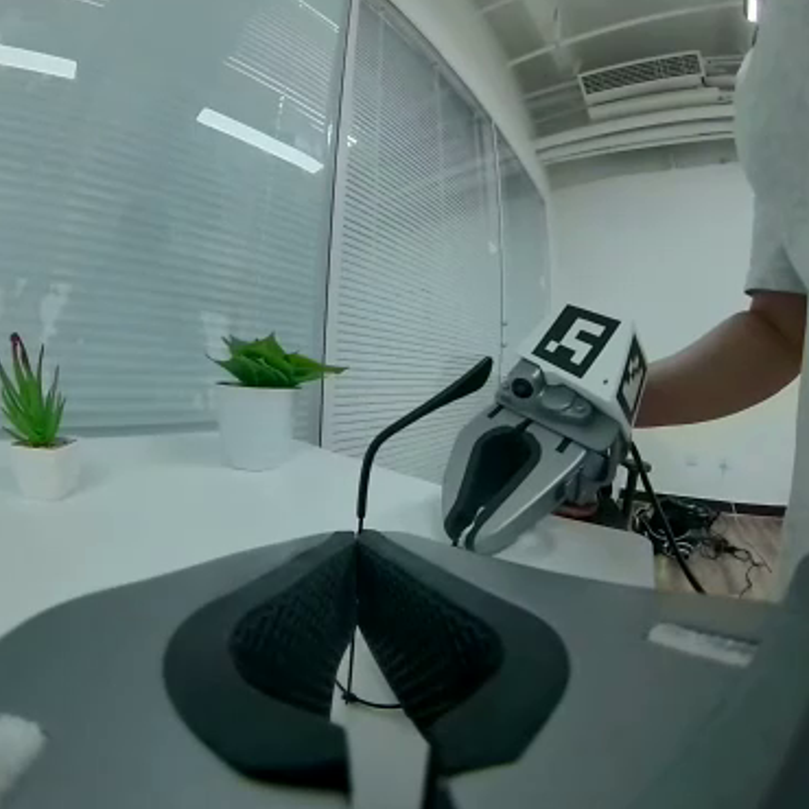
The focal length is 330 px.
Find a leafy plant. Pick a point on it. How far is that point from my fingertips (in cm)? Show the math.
Where the fingertips would meet: pixel (381, 523), depth ≈ 11.0 cm
Leafy plant: pixel (265, 366), depth ≈ 34.5 cm
Ahead = object depth - fingertip depth = 34.5 - 11.0 = 23.5 cm
Right of the fingertips ≈ -10.8 cm
Down from the fingertips ≈ -5.9 cm
Straight-line distance = √(ahead² + right² + down²) = √(23.5² + (-10.8)² + (-5.9)²) = 26.5 cm
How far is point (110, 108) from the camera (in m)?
0.381
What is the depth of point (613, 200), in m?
2.067
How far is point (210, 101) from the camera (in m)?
0.506
